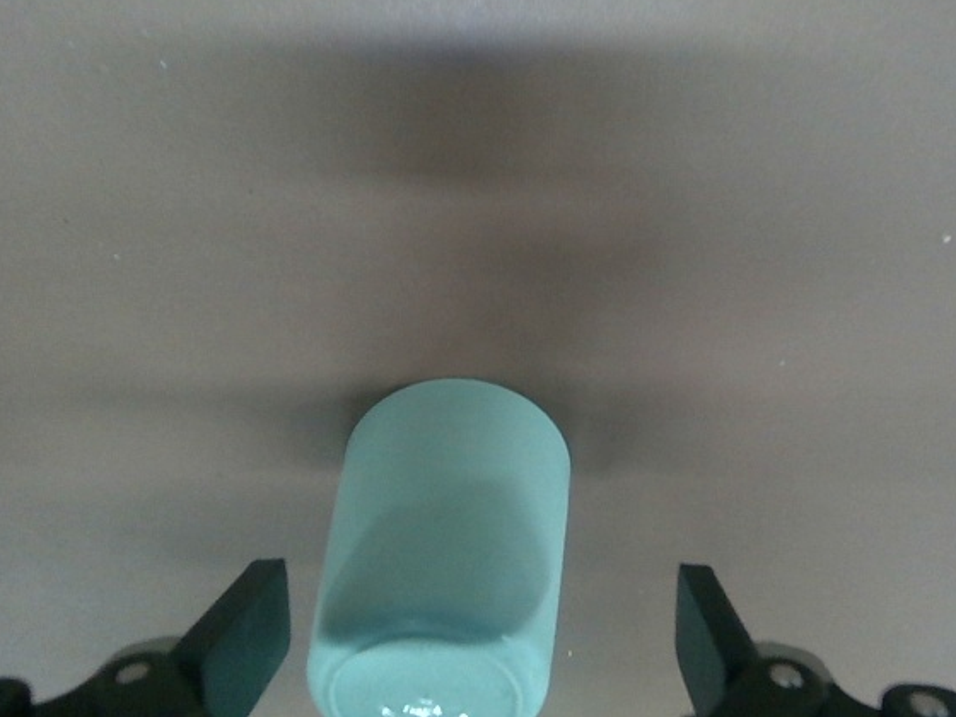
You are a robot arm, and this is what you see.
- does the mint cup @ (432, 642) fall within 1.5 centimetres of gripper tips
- no
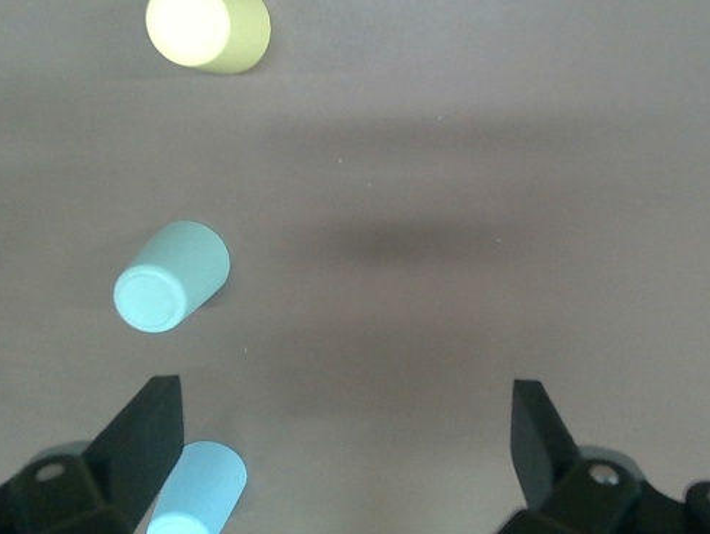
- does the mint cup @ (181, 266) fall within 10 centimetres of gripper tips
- no
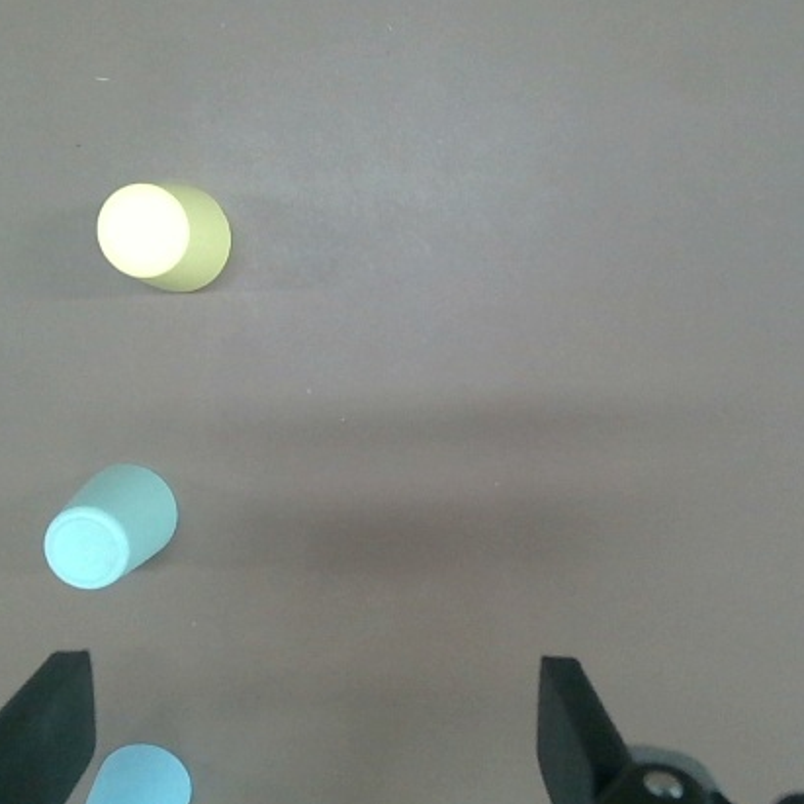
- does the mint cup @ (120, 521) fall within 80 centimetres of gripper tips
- yes
